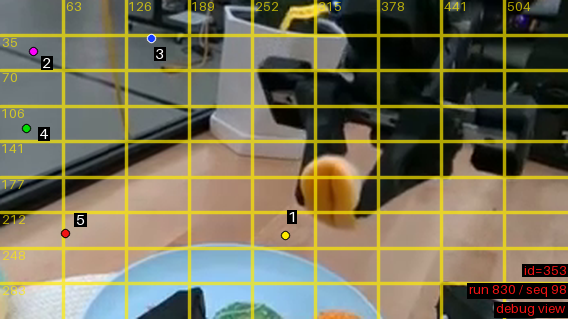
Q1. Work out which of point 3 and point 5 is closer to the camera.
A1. point 5

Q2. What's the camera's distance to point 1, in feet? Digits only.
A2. 1.5

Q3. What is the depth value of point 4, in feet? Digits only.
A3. 8.2

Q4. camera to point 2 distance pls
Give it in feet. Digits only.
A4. 12.0

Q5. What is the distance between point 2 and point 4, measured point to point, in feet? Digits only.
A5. 4.5

